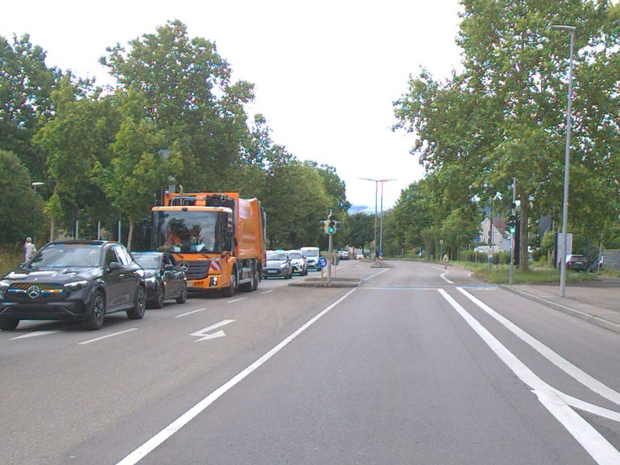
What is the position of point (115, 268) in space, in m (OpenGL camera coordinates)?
(-3.92, -0.70, -19.45)

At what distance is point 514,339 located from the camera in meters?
15.8

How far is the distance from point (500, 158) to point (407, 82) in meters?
7.17

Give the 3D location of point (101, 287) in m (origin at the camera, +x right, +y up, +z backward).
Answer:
(-4.01, -1.01, -18.63)

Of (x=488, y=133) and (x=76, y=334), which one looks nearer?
(x=76, y=334)

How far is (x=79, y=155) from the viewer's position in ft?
102

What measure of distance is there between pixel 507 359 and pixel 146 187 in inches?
1057

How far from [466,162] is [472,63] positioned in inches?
220

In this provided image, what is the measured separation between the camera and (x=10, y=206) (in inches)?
1653

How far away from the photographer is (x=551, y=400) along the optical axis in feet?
30.5

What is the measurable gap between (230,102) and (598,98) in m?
29.7

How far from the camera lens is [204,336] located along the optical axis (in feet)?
54.0

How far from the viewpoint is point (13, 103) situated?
2197 inches

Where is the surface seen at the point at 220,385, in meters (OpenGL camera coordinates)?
(-0.98, -1.60, -10.43)

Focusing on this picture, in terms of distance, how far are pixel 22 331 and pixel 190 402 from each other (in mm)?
9285

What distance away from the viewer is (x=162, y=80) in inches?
2599

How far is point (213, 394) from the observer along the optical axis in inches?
384

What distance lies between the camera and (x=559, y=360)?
12800 mm

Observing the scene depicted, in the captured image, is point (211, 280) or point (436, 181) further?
point (436, 181)

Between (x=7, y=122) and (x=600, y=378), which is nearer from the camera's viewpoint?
(x=600, y=378)

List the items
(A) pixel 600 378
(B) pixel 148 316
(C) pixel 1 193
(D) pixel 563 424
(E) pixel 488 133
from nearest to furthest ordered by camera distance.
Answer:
1. (D) pixel 563 424
2. (A) pixel 600 378
3. (B) pixel 148 316
4. (C) pixel 1 193
5. (E) pixel 488 133

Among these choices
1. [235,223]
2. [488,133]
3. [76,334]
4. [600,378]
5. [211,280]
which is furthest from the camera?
[488,133]

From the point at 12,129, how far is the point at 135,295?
3695 cm
